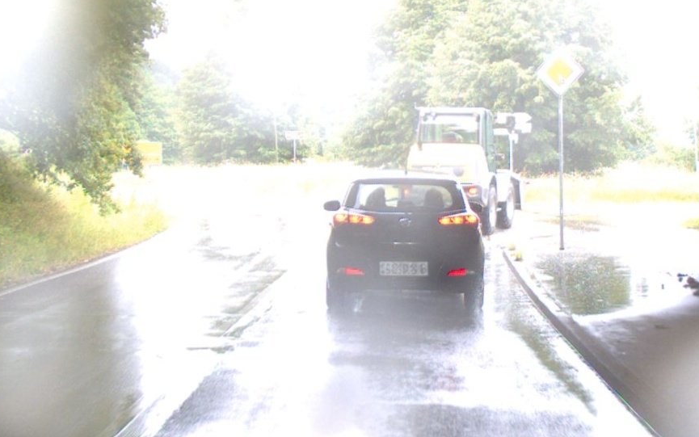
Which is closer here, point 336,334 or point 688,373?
point 688,373

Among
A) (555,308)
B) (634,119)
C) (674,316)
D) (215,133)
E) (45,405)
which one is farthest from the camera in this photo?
(215,133)

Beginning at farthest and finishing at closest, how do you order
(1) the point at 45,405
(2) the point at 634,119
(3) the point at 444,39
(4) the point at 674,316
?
(3) the point at 444,39 → (2) the point at 634,119 → (4) the point at 674,316 → (1) the point at 45,405

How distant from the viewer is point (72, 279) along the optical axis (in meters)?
17.4

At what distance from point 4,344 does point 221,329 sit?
6.31 feet

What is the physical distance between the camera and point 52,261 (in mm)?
19080

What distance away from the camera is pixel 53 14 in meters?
18.5

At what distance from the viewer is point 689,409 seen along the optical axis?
758 cm

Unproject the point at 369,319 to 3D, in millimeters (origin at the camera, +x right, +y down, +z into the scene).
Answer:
(209, 978, 13298)

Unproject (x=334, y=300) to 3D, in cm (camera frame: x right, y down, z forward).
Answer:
(-15, 79, 1334)

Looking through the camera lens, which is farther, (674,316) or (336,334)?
(336,334)

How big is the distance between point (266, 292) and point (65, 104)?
719cm

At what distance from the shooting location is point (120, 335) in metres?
11.6

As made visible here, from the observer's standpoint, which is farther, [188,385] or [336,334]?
[336,334]

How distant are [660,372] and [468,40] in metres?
43.9

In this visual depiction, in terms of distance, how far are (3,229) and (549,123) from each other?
33586mm

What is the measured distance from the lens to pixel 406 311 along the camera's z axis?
13.5m

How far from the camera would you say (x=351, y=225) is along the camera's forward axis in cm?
1338

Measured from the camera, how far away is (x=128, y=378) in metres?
9.36

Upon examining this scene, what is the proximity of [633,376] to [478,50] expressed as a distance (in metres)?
43.4

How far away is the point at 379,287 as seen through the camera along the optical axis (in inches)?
527

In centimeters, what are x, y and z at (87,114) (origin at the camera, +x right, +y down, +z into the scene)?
(-416, -159, 2096)

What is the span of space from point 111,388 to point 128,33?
12189 millimetres
